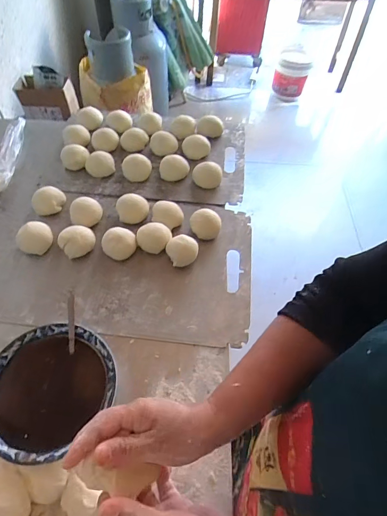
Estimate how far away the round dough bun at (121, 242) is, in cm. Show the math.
Opposite edges: (101, 244), (136, 244)
True size ~ 6.6 cm
Size in pixels = 136 - 101 = 35 px
Focal length ~ 340 px
Depth = focal length * true size / size in pixels = 340 * 6.6 / 35 = 64.1 cm
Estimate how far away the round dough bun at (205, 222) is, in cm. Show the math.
Opposite edges: (205, 208), (205, 241)
True size ~ 6.4 cm
Size in pixels = 241 - 208 = 33 px
Depth = focal length * true size / size in pixels = 340 * 6.4 / 33 = 65.9 cm
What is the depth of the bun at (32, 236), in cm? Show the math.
Opposite edges: (15, 238), (53, 238)
True size ~ 6.9 cm
Size in pixels = 53 - 15 = 38 px
Depth = focal length * true size / size in pixels = 340 * 6.9 / 38 = 61.7 cm
